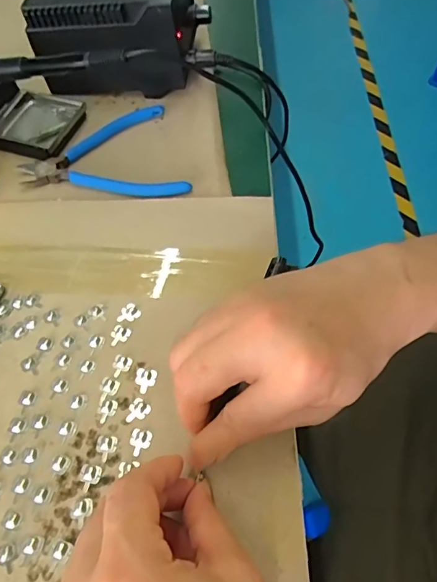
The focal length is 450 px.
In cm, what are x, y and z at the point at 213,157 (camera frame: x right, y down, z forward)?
(-0.4, -11.9, 41.0)

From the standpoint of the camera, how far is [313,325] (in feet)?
0.723

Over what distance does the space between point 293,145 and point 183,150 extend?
1.648m

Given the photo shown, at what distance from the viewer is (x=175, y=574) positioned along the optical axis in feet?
0.556

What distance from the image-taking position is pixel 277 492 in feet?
0.860

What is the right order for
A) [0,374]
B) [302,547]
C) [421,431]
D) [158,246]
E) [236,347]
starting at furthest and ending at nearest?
[421,431] > [158,246] > [0,374] > [302,547] > [236,347]

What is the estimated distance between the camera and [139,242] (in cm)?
36.1

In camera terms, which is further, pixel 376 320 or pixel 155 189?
pixel 155 189

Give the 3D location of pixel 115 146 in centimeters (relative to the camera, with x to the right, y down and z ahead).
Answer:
(-9.4, -13.2, 41.8)

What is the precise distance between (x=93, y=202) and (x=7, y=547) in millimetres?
256

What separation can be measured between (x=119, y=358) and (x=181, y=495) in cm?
10.4

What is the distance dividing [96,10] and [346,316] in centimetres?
35.0

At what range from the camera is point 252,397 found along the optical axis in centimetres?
22.5

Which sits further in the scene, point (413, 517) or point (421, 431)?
point (421, 431)

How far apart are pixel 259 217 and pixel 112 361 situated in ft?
0.539

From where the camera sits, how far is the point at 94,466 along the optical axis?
0.272 meters

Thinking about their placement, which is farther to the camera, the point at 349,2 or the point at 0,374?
the point at 349,2

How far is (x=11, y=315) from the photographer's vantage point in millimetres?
327

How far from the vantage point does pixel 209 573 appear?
0.188 m

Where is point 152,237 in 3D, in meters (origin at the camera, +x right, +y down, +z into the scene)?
(-0.052, -0.043, 0.363)

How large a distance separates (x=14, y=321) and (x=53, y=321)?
28mm

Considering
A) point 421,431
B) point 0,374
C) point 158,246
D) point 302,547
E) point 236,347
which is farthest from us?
point 421,431

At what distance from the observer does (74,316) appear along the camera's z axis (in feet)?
1.074
